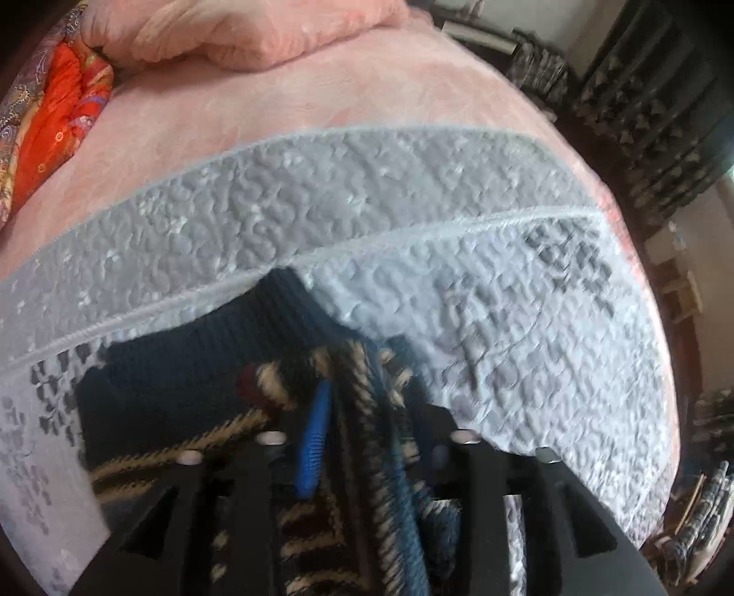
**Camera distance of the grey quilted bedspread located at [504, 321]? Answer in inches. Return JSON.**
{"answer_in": 9}

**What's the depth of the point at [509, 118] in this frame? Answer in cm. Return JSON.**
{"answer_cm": 36}

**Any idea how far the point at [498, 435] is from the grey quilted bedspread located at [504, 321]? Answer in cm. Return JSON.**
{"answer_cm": 10}

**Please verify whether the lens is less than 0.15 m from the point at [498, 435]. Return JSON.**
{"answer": false}

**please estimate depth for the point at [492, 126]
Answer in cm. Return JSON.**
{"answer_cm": 33}

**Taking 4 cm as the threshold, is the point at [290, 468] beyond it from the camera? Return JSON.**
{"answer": true}

